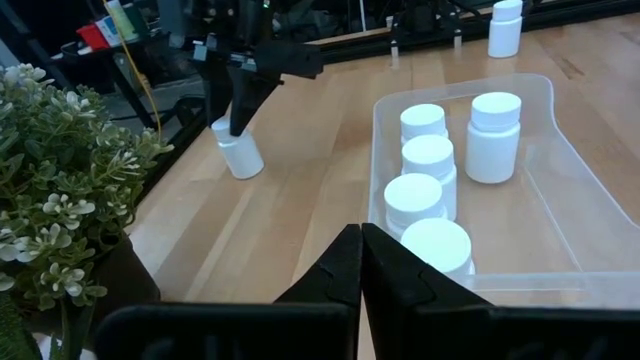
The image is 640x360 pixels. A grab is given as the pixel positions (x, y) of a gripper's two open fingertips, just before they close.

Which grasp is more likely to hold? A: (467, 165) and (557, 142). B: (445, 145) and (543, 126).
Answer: B

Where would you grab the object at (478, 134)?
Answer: [[454, 133], [534, 135]]

